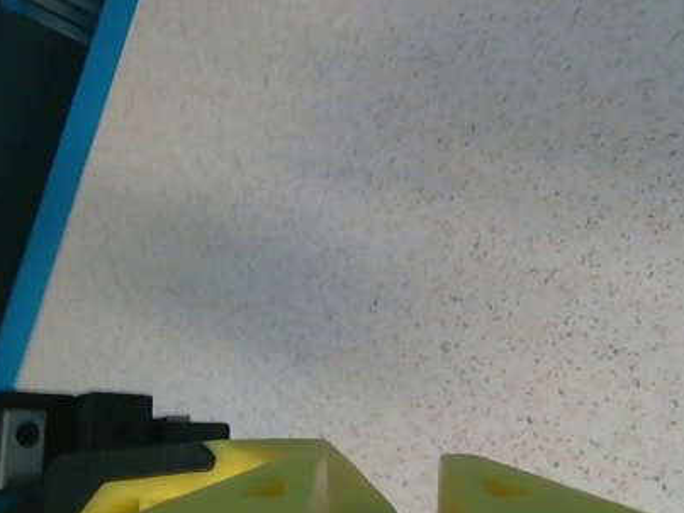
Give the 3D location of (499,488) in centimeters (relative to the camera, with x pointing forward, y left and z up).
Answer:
(8.0, -1.9, -2.8)

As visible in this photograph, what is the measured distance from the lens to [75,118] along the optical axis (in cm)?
75.6

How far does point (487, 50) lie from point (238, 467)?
16.02 inches

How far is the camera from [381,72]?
0.518m

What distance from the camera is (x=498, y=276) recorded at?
0.434m

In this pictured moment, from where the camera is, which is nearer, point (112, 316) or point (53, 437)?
point (53, 437)

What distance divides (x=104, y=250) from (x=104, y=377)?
0.125m

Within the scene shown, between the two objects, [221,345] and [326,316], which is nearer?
[326,316]

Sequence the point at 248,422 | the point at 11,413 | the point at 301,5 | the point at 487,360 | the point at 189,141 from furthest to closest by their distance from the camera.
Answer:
the point at 189,141
the point at 301,5
the point at 248,422
the point at 487,360
the point at 11,413

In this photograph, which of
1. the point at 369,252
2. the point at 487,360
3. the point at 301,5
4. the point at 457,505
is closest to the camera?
the point at 457,505

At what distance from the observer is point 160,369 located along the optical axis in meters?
0.594

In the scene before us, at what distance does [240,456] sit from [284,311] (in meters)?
0.397

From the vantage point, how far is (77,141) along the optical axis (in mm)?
744

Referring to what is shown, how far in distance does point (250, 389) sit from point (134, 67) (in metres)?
0.375

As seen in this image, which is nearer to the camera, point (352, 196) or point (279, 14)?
point (352, 196)

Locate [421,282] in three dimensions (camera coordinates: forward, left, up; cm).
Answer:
(46.5, -5.6, -1.8)

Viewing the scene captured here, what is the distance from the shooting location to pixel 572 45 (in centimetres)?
43.3

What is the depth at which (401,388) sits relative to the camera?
45.9 cm

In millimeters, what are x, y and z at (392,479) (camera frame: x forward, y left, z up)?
(450, -35, -150)

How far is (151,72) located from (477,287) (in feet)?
1.401

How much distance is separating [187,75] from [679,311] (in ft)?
1.602

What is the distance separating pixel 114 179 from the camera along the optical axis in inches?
26.85

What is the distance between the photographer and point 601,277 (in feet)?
1.302
